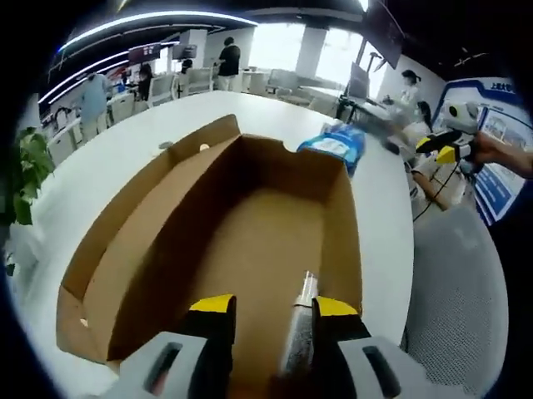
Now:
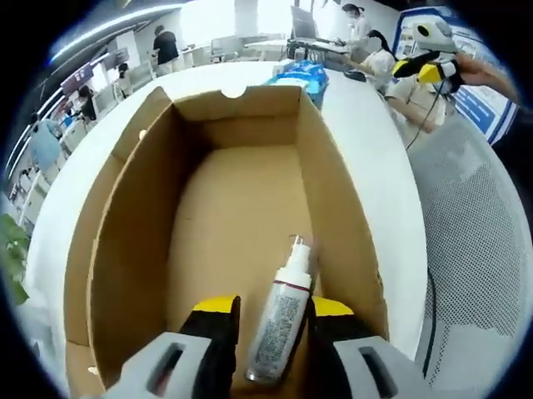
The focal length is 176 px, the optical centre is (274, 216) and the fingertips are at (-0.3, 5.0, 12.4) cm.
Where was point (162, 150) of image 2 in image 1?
[222, 172]
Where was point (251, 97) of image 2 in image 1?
[303, 156]
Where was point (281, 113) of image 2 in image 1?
[321, 175]
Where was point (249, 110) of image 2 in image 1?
[297, 165]
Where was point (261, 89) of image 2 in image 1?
[313, 152]
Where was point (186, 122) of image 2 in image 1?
[243, 153]
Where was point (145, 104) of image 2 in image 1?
[215, 123]
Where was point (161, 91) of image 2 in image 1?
[235, 121]
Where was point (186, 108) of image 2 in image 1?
[249, 143]
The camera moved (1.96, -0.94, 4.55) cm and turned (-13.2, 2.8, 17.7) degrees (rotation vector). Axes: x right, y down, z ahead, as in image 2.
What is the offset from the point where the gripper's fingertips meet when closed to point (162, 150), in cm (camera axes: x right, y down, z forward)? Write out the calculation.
Same point in image 1: (222, 172)
Lens distortion: too large to triangulate
Depth by eye ≈ 14.5 cm
Right of the camera ≈ -11.5 cm
Down from the camera ≈ -6.8 cm
From the fingertips = (right, down, depth) − fingertips = (-11.5, -6.8, 14.5) − (-0.3, 5.0, 12.4) = (-11.2, -11.8, 2.1) cm
Between the fingers? no
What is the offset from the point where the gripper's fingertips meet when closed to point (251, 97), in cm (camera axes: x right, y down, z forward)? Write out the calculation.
Same point in image 1: (303, 156)
Lens distortion: too large to triangulate
Depth by eye ≈ 16.0 cm
Right of the camera ≈ -2.5 cm
Down from the camera ≈ -13.1 cm
From the fingertips = (right, down, depth) − fingertips = (-2.5, -13.1, 16.0) − (-0.3, 5.0, 12.4) = (-2.2, -18.1, 3.6) cm
Between the fingers? no
